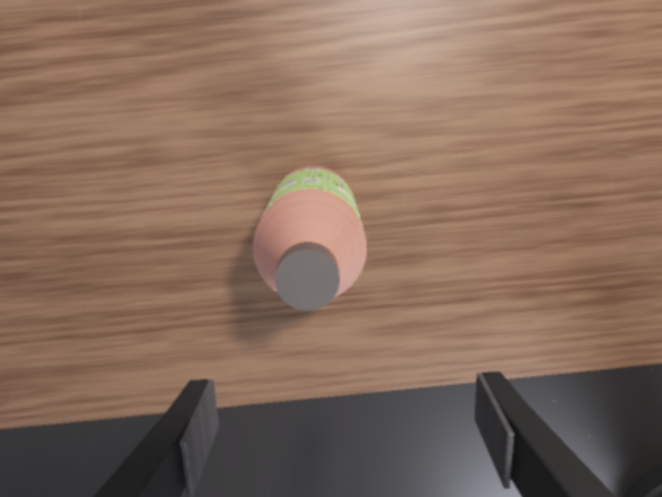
the bottle axial distance ahead of gripper: 110 mm
tool tip to the spot at pixel (528,207) along axis: 252 mm
gripper-frame offset to the spot at pixel (553,190): 163 mm to the right, 20 mm up, 252 mm forward
the bottle left/right of gripper: left
